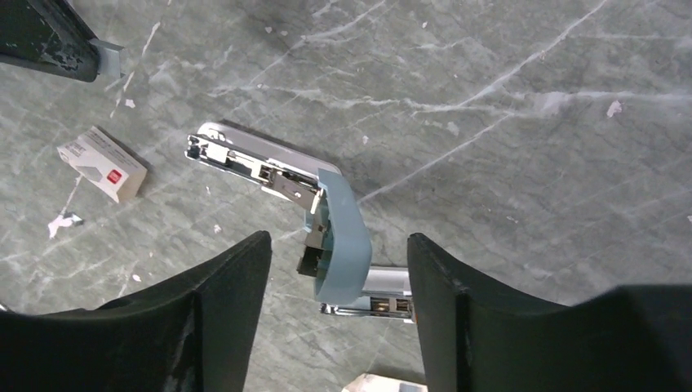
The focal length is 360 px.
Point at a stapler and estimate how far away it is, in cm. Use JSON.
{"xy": [359, 282], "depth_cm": 13.2}
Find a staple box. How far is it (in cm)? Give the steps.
Location: (95, 155)
Edges: (89, 180), (117, 144)
Size in pixels = √((117 − 89)² + (180 − 144)²) = 46 px
True size ≈ 3.2 cm
Depth = focal length × true size / size in pixels = 360 × 3.2 / 46 = 25.0 cm
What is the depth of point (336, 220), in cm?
14.6
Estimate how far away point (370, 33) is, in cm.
21.3
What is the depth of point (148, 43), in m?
0.25
